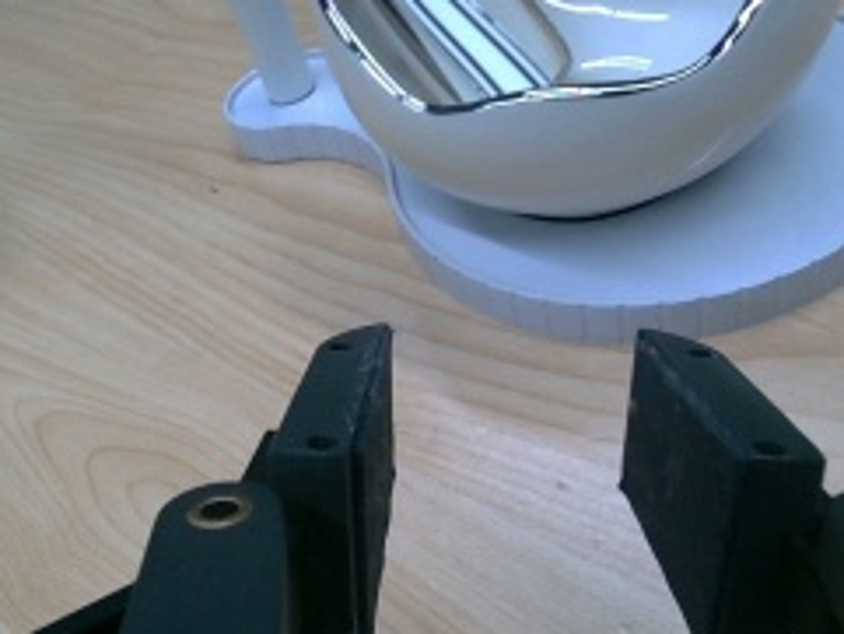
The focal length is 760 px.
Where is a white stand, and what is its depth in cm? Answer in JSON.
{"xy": [691, 267], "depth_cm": 20.1}
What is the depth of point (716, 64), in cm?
16.0
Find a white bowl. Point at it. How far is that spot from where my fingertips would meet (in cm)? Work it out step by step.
Where the fingertips would meet: pixel (510, 408), depth ≈ 11.2 cm
White bowl: pixel (520, 57), depth ≈ 19.6 cm
Forward = object depth − fingertip depth = 19.6 − 11.2 = 8.4 cm
Right of the fingertips ≈ 0.9 cm
Down from the fingertips ≈ -8.6 cm
Distance = √(forward² + right² + down²) = √(8.4² + 0.9² + (-8.6)²) = 12.1 cm
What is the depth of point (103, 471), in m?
0.222
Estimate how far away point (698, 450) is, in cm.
8.1
